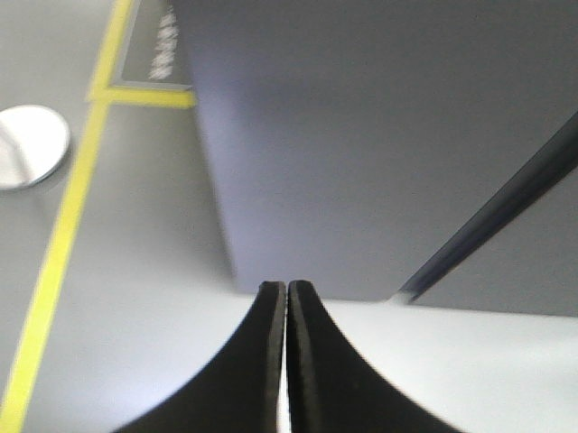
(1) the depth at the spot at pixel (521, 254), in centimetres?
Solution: 76.4 centimetres
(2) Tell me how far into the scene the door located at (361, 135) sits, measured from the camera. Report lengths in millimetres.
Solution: 495 millimetres
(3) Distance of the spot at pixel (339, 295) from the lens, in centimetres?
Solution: 109.6 centimetres
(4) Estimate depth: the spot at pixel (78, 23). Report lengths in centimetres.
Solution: 154.5 centimetres
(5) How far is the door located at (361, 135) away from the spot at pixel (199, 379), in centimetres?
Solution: 43.8 centimetres
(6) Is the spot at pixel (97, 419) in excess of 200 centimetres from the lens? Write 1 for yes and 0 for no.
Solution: 0
